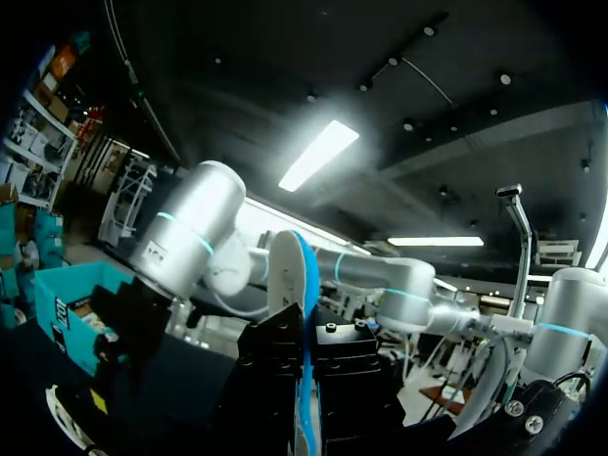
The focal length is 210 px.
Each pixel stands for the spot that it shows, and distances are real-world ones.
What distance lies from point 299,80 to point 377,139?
1150 millimetres

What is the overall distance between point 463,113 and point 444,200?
1.60 meters

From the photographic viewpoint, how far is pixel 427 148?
5.959 ft

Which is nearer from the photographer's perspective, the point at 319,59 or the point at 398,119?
the point at 319,59

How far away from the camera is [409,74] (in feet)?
4.20

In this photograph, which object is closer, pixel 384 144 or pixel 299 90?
pixel 299 90

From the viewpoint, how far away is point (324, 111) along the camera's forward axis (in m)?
2.12

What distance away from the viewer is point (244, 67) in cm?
176.0

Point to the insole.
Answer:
[305,324]

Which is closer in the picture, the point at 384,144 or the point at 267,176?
the point at 384,144

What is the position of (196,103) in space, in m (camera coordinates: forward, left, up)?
(2.450, 1.663, 1.932)

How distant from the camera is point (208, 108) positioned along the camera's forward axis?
2.51m

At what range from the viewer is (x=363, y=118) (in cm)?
203.3

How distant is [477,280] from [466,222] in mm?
2813

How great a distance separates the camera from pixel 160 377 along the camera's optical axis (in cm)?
37.3

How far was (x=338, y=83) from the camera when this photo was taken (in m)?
1.71

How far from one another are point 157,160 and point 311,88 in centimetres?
384.2

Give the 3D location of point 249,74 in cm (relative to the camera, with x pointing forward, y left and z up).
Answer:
(186.1, 64.1, 178.4)
